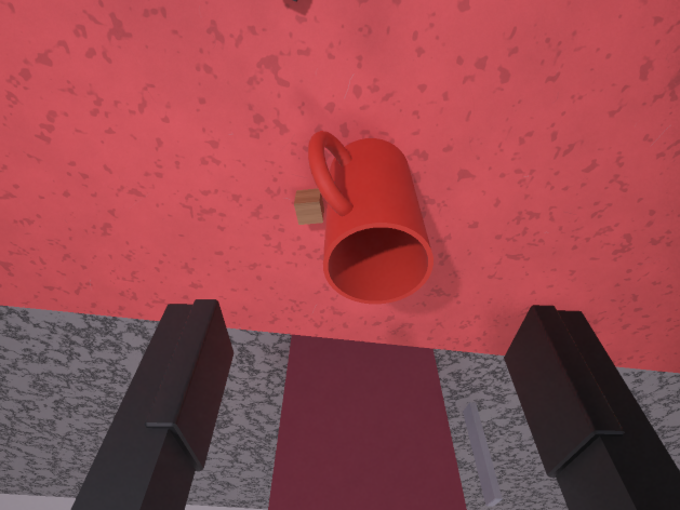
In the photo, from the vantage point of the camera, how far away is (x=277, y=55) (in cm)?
24.8

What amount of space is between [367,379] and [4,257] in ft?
5.230

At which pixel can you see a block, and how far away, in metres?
[309, 206], 0.301 metres

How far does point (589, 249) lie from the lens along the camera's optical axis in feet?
1.158

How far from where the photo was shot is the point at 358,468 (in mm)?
1474

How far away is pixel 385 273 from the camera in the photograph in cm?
25.9

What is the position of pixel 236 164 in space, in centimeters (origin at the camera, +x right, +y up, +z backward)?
(-8.4, 7.3, -30.0)

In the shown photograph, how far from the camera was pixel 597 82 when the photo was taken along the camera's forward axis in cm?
25.7

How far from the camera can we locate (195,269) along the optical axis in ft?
1.235

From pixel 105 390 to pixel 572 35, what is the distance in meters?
2.860

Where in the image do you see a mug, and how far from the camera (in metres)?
(372, 203), 0.216 metres

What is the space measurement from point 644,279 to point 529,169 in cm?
19.9

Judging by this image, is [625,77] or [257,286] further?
[257,286]

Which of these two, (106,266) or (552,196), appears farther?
(106,266)

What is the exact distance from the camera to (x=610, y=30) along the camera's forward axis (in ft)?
0.776

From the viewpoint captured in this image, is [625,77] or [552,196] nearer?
[625,77]

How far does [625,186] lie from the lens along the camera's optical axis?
1.014 ft

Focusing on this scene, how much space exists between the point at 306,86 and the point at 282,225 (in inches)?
4.85

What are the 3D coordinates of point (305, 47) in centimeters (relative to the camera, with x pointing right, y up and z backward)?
(-2.3, 13.6, -24.4)
